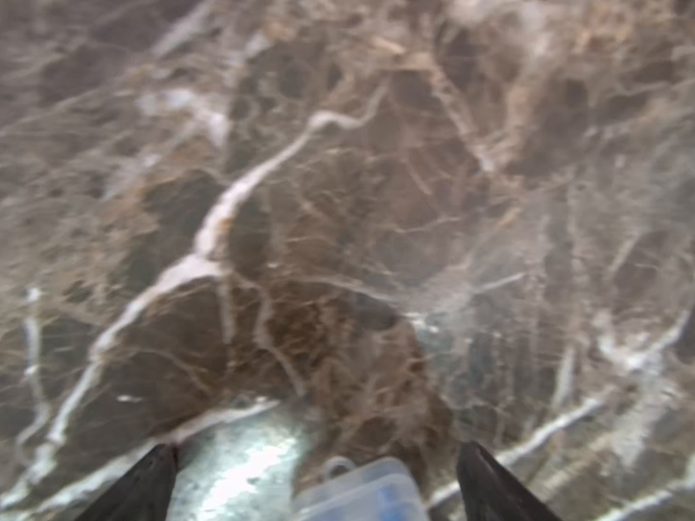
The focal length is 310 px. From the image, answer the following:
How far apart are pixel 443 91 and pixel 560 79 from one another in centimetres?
3.6

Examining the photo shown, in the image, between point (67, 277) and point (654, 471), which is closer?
point (67, 277)

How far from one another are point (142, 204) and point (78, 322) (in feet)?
0.13

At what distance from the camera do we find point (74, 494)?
9.0 cm

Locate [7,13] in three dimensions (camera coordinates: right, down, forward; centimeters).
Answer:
(-9.1, -6.2, 7.3)

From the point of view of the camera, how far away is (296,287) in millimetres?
94

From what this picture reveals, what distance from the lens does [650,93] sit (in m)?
0.11

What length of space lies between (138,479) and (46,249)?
65 mm

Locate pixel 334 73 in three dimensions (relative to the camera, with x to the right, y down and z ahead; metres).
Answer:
(-0.004, -0.050, 0.089)

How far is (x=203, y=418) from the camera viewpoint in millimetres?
94

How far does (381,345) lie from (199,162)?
0.250ft

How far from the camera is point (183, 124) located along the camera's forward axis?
0.08 metres

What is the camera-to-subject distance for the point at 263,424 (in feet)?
0.32

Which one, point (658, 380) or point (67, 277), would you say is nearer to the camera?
point (67, 277)

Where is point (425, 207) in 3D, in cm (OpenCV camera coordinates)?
(2.3, -1.5, 9.9)

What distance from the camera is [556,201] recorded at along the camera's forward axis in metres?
0.11

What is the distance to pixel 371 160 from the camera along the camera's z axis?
94 mm

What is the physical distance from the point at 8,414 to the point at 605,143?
7.91 inches

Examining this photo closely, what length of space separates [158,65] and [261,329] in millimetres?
77

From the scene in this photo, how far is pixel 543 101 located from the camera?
0.10 meters
